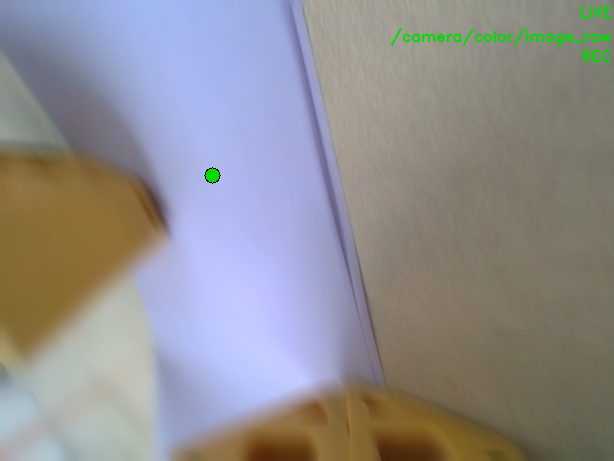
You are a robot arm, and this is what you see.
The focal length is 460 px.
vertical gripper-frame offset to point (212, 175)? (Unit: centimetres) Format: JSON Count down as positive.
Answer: {"down_cm": -4.4}
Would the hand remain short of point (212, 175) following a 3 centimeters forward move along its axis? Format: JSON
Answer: {"estimate": false}
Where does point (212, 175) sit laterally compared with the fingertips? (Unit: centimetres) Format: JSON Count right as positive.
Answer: {"right_cm": -2.8}
